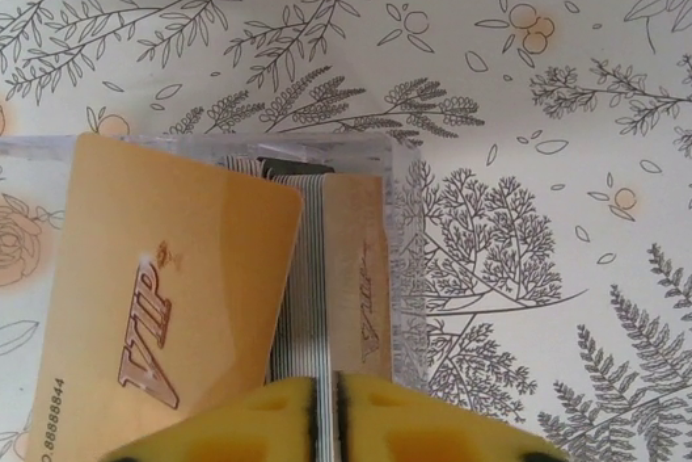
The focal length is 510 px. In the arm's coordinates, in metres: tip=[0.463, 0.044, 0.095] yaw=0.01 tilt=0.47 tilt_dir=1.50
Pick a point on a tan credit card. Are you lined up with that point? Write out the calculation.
Tan credit card: pixel (176, 250)
Where the gripper would land: (322, 363)
Error right in the image ≈ -0.030 m
Error up in the image ≈ 0.027 m
Image right, in the arm's axes = (cos(yaw), sin(yaw)) = (cos(0.01), sin(0.01)) = (1.000, 0.010)
Image up, in the arm's axes = (-sin(yaw), cos(yaw)) = (-0.010, 1.000)
Move = error right × image right + error up × image up = -0.030 × (1.000, 0.010) + 0.027 × (-0.010, 1.000) = (-0.030, 0.027) m
Target = tip + move = (0.463, 0.044) + (-0.030, 0.027) = (0.433, 0.071) m
Distance to move = √((-0.030)² + 0.027²) = 0.040 m
Lined up (within 0.02 m)? 0.040 ≥ 0.02, so no
